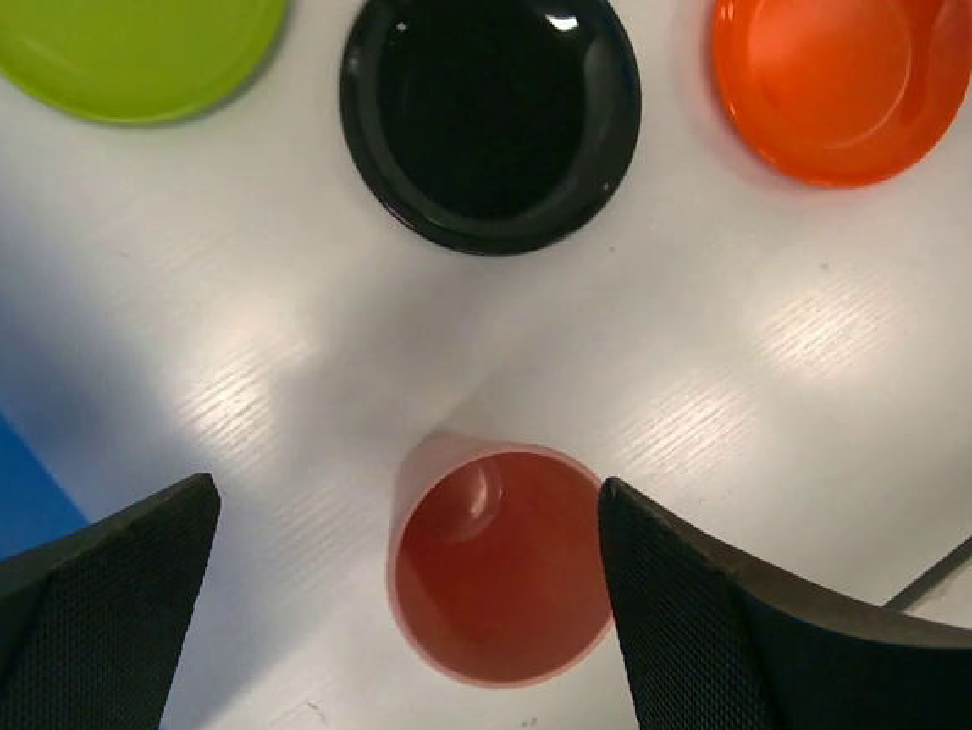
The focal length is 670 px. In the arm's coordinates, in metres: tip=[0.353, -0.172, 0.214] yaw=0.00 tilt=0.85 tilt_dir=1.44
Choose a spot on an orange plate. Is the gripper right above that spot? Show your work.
Orange plate: pixel (842, 92)
Spot straight below the gripper: (365, 430)
Gap right in the picture: about 0.260 m
Gap up in the picture: about 0.185 m
Picture right, in the arm's axes = (cos(yaw), sin(yaw)) = (cos(0.00), sin(0.00)) = (1.000, 0.000)
Picture up, in the arm's axes = (-sin(yaw), cos(yaw)) = (0.000, 1.000)
Move = gap right * picture right + gap up * picture up = 0.260 * (1.000, 0.000) + 0.185 * (0.000, 1.000) = (0.260, 0.185) m
Target = tip + move = (0.353, -0.172) + (0.260, 0.185) = (0.613, 0.013) m
Length of the move = sqrt(0.260^2 + 0.185^2) = 0.319 m
Lined up (within 0.02 m)? 0.319 >= 0.02, so no
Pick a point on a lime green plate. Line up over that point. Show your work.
Lime green plate: pixel (104, 60)
Spot straight below the gripper: (365, 430)
Gap right in the picture: about -0.122 m
Gap up in the picture: about 0.173 m
Picture right, in the arm's axes = (cos(yaw), sin(yaw)) = (cos(0.00), sin(0.00)) = (1.000, 0.000)
Picture up, in the arm's axes = (-sin(yaw), cos(yaw)) = (0.000, 1.000)
Move = gap right * picture right + gap up * picture up = -0.122 * (1.000, 0.000) + 0.173 * (0.000, 1.000) = (-0.122, 0.173) m
Target = tip + move = (0.353, -0.172) + (-0.122, 0.173) = (0.231, 0.001) m
Length of the move = sqrt((-0.122)^2 + 0.173^2) = 0.212 m
Lined up before the move (within 0.02 m)? 0.212 >= 0.02, so no
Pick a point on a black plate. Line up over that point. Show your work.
Black plate: pixel (491, 110)
Spot straight below the gripper: (365, 430)
Gap right in the picture: about 0.063 m
Gap up in the picture: about 0.161 m
Picture right, in the arm's axes = (cos(yaw), sin(yaw)) = (cos(0.00), sin(0.00)) = (1.000, 0.000)
Picture up, in the arm's axes = (-sin(yaw), cos(yaw)) = (0.000, 1.000)
Move = gap right * picture right + gap up * picture up = 0.063 * (1.000, 0.000) + 0.161 * (0.000, 1.000) = (0.063, 0.161) m
Target = tip + move = (0.353, -0.172) + (0.063, 0.161) = (0.416, -0.011) m
Length of the move = sqrt(0.063^2 + 0.161^2) = 0.173 m
Lined up before the move (within 0.02 m)? 0.173 >= 0.02, so no
